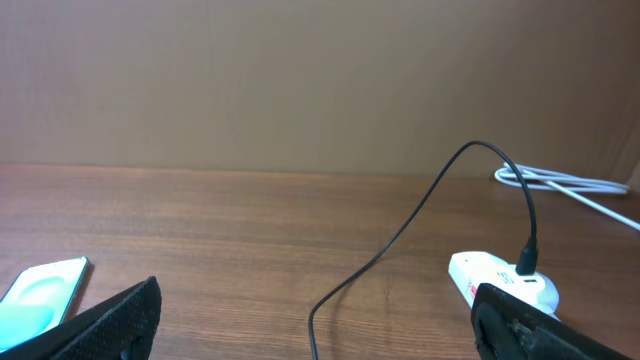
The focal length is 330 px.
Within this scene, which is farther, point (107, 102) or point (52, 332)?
point (107, 102)

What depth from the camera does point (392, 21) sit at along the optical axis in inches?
20.27

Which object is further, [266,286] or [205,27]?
[205,27]

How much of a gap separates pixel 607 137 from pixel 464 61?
294 mm

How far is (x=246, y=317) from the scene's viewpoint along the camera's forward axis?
0.32 meters

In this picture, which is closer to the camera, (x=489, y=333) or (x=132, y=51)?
(x=489, y=333)

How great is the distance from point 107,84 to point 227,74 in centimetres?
22.9

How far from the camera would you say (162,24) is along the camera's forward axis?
0.54 meters

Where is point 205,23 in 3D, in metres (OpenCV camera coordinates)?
(-0.185, -0.259, 0.535)

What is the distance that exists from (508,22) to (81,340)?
0.62 m

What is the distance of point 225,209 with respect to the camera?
50.7 centimetres

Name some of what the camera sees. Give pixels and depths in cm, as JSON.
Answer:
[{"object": "phone", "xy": [40, 296], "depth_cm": 33.1}, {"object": "socket", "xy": [503, 277], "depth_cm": 29.4}]

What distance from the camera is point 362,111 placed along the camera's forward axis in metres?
0.58

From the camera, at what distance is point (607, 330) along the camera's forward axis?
12.09 inches

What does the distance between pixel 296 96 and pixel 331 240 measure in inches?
10.84

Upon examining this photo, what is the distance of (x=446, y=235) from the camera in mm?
447

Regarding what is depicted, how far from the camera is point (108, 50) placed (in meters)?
0.56

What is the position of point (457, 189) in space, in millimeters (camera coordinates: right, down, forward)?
(250, 18, 575)
